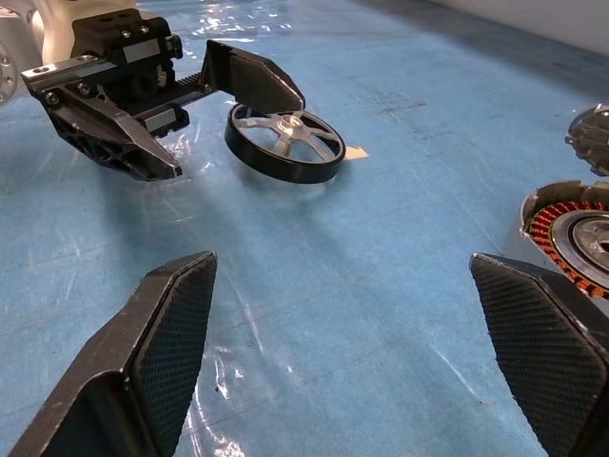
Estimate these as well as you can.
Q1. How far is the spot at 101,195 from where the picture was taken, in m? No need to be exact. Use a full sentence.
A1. The range from the camera to the spot at 101,195 is 0.23 meters.

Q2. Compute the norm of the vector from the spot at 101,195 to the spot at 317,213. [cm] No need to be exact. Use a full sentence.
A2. As the crow flies, the spot at 101,195 to the spot at 317,213 is 14 centimeters.

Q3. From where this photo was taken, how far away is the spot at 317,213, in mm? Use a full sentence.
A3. The camera sees the spot at 317,213 at a depth of 228 millimeters.

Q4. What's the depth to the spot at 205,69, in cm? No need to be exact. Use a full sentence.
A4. Seen from the camera, the spot at 205,69 lies at a depth of 21 centimeters.

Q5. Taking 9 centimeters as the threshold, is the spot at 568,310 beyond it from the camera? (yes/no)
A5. no

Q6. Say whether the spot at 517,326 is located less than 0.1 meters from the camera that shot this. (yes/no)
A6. yes

